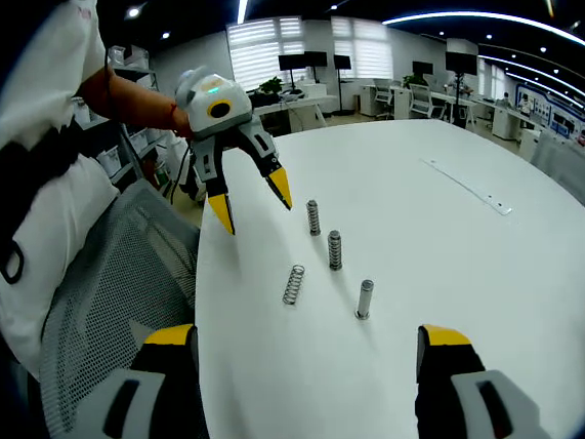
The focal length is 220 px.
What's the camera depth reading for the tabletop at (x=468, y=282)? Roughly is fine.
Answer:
The depth is 0.21 metres.
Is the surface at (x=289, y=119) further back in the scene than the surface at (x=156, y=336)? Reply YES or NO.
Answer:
YES
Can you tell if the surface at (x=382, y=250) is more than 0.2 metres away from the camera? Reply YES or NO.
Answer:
YES
